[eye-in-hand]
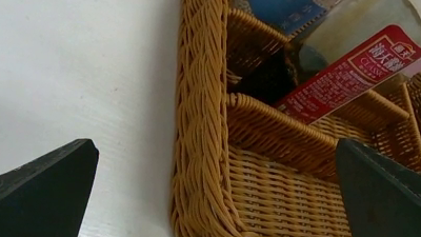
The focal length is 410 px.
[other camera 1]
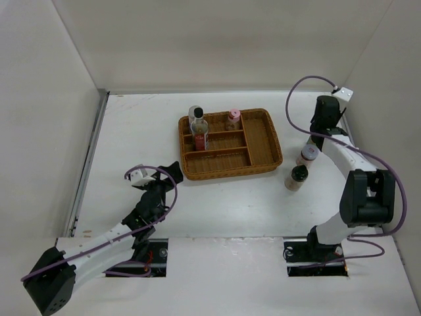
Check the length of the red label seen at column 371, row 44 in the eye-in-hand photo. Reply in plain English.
At full length, the red label seen at column 371, row 44 in the eye-in-hand photo measures close to 3.9 inches.

